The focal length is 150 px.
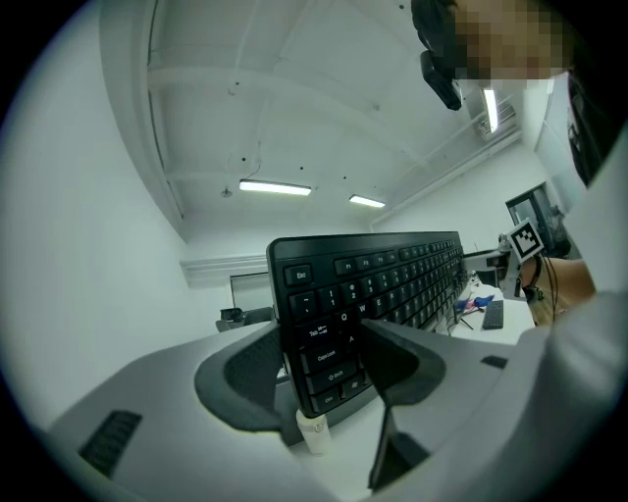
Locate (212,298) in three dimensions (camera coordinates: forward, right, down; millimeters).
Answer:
(2696, -2222, 1009)

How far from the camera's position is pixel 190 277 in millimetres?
2558

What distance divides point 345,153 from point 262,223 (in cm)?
240.1

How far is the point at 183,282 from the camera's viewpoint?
2.20 m

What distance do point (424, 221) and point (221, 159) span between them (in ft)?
15.62

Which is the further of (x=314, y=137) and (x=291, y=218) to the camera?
(x=291, y=218)

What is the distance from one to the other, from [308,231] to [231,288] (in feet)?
7.74

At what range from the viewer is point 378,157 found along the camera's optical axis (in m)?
2.78

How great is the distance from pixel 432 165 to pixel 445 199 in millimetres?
976

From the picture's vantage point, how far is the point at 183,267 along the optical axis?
230.8 cm

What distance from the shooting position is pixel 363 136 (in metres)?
2.25

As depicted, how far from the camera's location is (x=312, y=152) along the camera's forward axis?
95.24 inches

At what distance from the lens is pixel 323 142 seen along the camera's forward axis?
226.7 centimetres

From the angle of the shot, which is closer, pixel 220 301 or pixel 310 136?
pixel 310 136

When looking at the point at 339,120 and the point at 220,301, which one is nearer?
the point at 339,120

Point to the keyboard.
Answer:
(392,279)

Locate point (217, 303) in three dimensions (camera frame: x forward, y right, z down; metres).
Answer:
(2.718, -2.121, 1.115)

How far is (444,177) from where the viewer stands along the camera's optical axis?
268.5 centimetres
